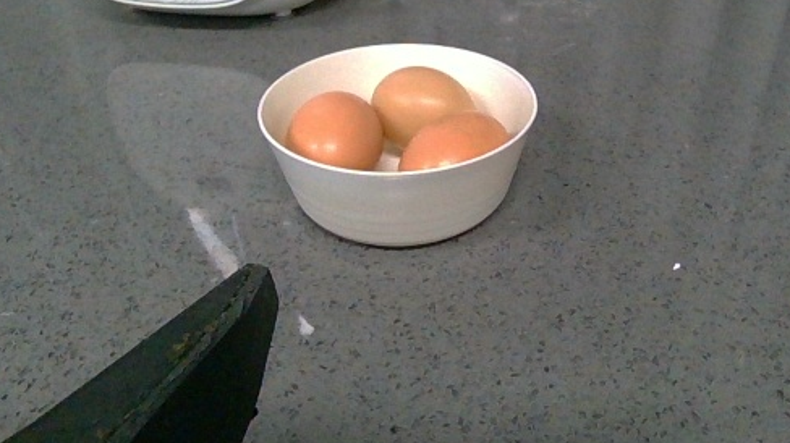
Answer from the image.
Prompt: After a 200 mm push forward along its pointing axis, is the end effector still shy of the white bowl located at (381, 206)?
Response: no

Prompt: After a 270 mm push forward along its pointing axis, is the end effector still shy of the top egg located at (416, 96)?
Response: no

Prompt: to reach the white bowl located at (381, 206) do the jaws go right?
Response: no

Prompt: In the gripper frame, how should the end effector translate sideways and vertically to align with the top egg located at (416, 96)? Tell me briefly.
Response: You'd move 35 mm left and 61 mm down.

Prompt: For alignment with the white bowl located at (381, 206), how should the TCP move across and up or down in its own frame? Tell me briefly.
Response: Go 43 mm left and 73 mm down.

